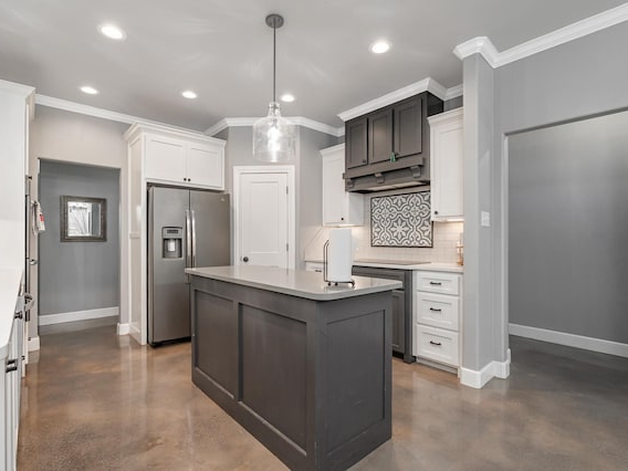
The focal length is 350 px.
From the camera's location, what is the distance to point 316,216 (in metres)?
4.83

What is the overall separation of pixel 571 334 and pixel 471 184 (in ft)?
7.75

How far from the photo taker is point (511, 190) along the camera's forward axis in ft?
14.3

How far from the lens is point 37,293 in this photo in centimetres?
379

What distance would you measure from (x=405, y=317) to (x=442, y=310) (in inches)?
14.8

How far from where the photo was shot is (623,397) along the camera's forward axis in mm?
2700

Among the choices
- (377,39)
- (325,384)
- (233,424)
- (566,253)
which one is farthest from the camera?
(566,253)

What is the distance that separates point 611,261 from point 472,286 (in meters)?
1.93

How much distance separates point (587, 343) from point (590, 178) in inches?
69.2

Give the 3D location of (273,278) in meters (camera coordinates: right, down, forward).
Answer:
(-0.26, 0.27, 2.25)

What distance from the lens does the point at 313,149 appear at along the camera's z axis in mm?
4806

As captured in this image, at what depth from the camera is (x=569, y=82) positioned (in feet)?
8.89

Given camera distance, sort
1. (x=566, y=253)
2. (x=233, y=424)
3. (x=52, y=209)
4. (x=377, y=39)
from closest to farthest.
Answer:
(x=233, y=424) → (x=377, y=39) → (x=566, y=253) → (x=52, y=209)

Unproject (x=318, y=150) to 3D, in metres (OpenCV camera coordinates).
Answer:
(0.07, -1.17, 4.88)

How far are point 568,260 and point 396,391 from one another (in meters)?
2.64

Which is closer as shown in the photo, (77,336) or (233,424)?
(233,424)

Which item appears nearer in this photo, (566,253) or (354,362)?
(354,362)

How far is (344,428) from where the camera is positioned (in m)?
1.83

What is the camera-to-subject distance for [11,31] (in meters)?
2.61

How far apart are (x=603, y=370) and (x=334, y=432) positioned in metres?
2.90

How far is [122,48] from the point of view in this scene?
9.37ft

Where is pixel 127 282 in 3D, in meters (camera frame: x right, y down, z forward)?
(-2.33, 0.59, 4.35)

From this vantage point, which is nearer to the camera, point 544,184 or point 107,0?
point 107,0
